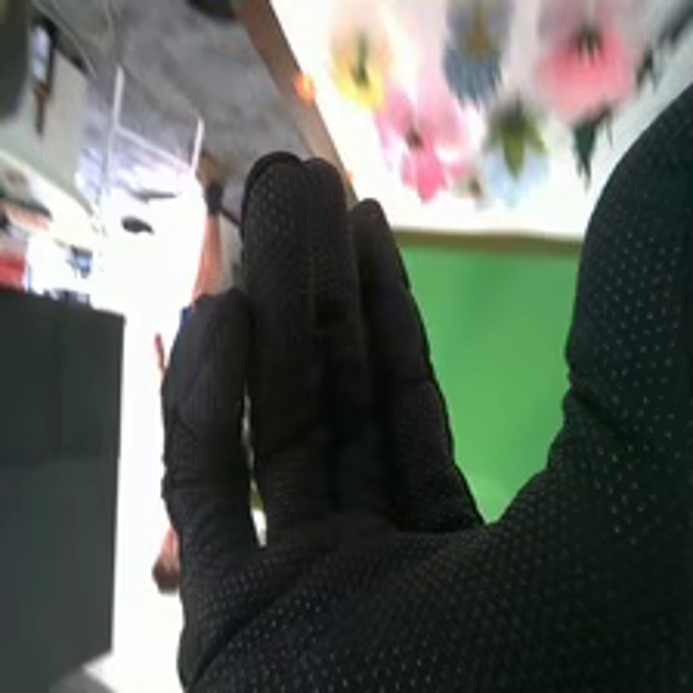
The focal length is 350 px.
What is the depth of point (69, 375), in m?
0.581
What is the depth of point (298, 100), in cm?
27.5
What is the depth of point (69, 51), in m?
1.825
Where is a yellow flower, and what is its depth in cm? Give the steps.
Pixel: (360, 66)
Opposite edges: (335, 71), (388, 71)
Apparent size = 388 - 335 = 53 px
True size ≈ 3.6 cm
Distance from the camera = focal length * true size / apparent size = 350 * 3.6 / 53 = 23.8 cm
